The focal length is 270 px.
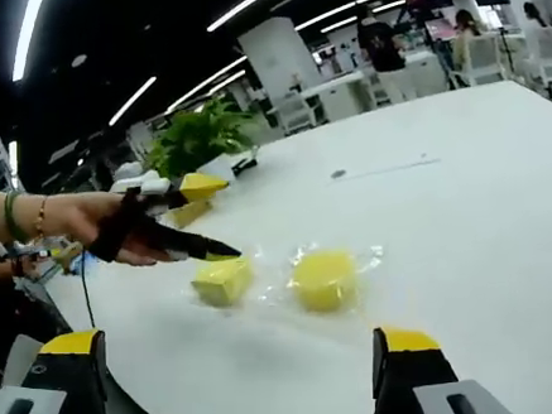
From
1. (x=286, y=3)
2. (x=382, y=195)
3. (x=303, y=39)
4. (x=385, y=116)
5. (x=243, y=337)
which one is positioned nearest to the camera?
(x=243, y=337)

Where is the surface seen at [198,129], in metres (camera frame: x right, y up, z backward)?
(-0.238, 0.248, -0.793)

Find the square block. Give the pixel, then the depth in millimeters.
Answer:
(220,279), 385 millimeters

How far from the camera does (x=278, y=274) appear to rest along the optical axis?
39.9 cm

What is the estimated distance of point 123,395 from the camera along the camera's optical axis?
10.71 inches

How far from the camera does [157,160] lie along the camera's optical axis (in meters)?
0.82

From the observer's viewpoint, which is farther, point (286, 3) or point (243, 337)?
point (286, 3)

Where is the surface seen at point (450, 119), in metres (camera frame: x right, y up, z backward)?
(0.500, 0.246, -0.607)

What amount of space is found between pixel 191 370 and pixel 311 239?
27.9 cm

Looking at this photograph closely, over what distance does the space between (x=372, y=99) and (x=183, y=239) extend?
3.20 m

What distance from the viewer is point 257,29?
15.154 ft

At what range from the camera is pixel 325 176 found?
0.66m

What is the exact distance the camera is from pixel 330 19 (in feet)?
15.19

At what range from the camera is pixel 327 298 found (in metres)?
0.29

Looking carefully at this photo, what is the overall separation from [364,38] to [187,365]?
2.94 meters

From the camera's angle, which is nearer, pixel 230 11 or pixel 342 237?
pixel 342 237

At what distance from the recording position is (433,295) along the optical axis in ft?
0.78

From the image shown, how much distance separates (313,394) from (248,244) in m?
0.35
